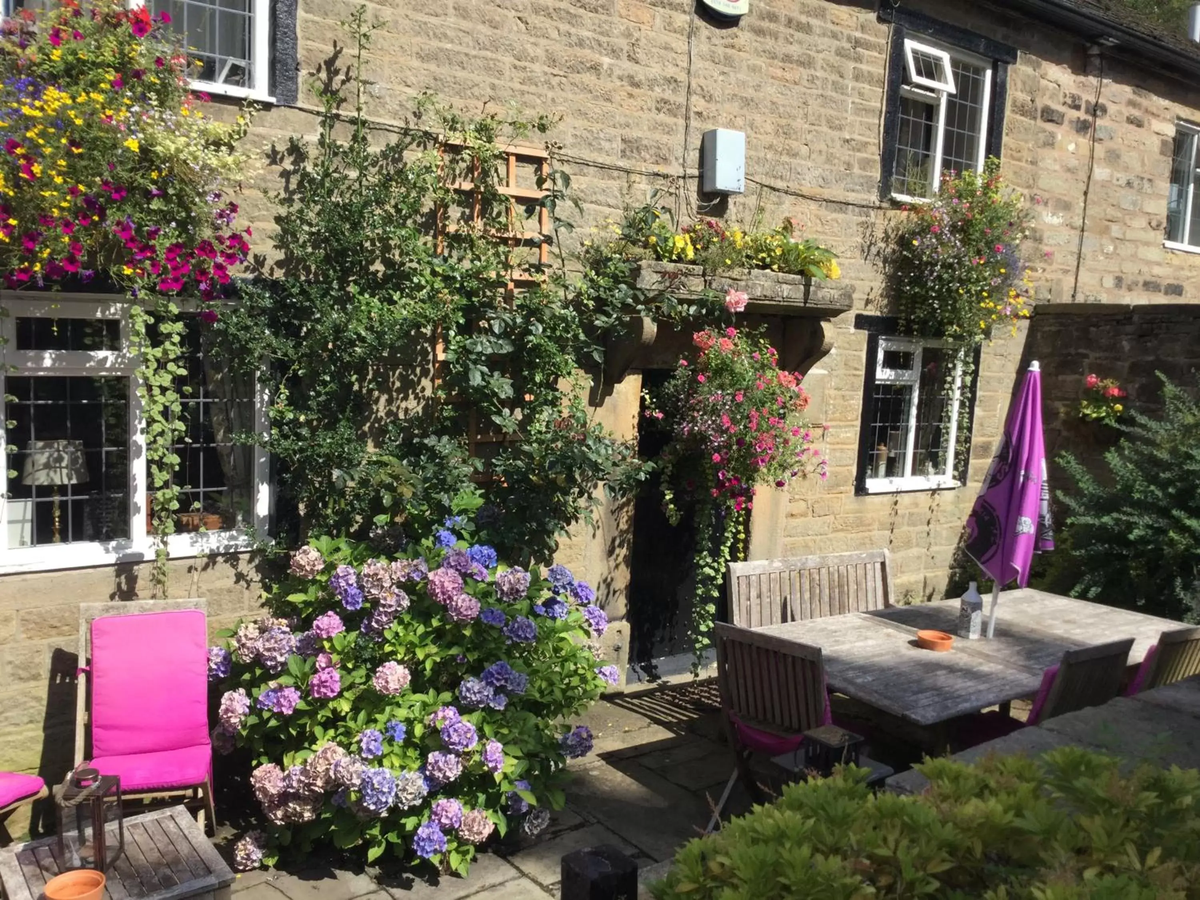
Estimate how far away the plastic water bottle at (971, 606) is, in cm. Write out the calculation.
Opposite edges: (974, 581), (968, 638)
Actual size ≈ 32.5 cm
Size in pixels = √((974 − 968)² + (638 − 581)²) = 57 px
Focal length ≈ 960 px
Distance = focal length × actual size / size in pixels = 960 × 32.5 / 57 = 547.4 cm
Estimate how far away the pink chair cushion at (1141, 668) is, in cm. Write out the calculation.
Opposite edges: (1157, 645), (1131, 695)
Actual size ≈ 27.6 cm
Size in pixels = √((1157 − 1131)² + (695 − 645)²) = 56 px
Distance = focal length × actual size / size in pixels = 960 × 27.6 / 56 = 473.1 cm
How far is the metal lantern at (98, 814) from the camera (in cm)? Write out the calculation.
Opposite edges: (87, 763), (89, 867)
Actual size ≈ 37.4 cm
Size in pixels = √((89 − 87)² + (867 − 763)²) = 104 px
Distance = focal length × actual size / size in pixels = 960 × 37.4 / 104 = 345.2 cm
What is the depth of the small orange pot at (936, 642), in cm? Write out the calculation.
Opposite edges: (915, 637), (953, 643)
Actual size ≈ 20.0 cm
Size in pixels = √((953 − 915)² + (643 − 637)²) = 38 px
Distance = focal length × actual size / size in pixels = 960 × 20.0 / 38 = 505.3 cm
